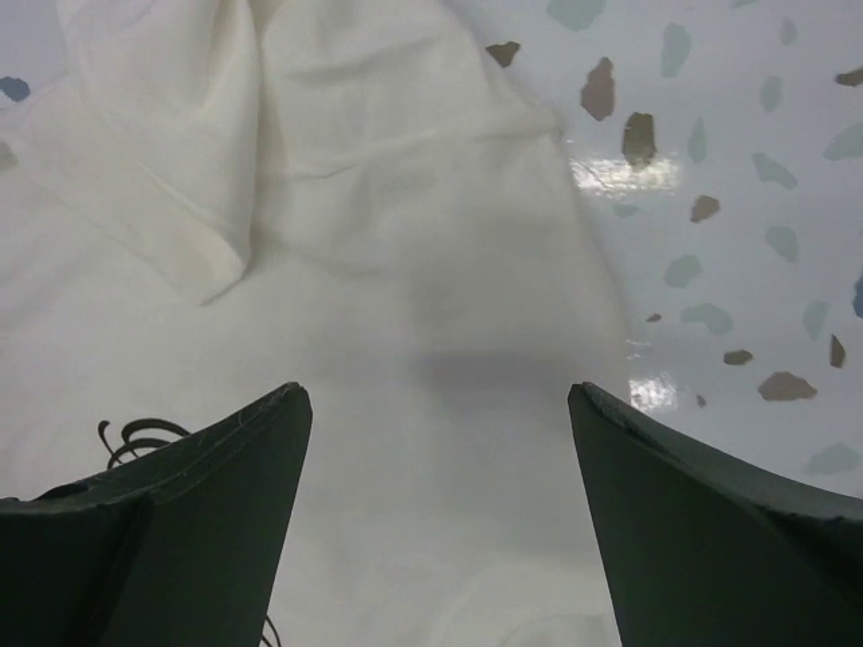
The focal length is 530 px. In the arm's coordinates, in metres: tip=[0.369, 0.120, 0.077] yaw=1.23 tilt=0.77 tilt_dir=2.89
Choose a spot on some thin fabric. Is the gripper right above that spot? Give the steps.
Thin fabric: at (325, 171)
Going straight down, the gripper lands at: (452, 361)
Gap right in the image ≈ -0.048 m
Gap up in the image ≈ 0.073 m
Image right, in the arm's axes = (cos(yaw), sin(yaw)) = (cos(1.23), sin(1.23)) = (0.334, 0.942)
Image up, in the arm's axes = (-sin(yaw), cos(yaw)) = (-0.942, 0.334)
Move = gap right × image right + gap up × image up = -0.048 × (0.334, 0.942) + 0.073 × (-0.942, 0.334) = (-0.085, -0.021) m
Target = tip + move = (0.369, 0.120) + (-0.085, -0.021) = (0.284, 0.099) m
Length of the move = √((-0.085)² + (-0.021)²) = 0.088 m
Lined up (within 0.02 m)? 0.088 ≥ 0.02, so no
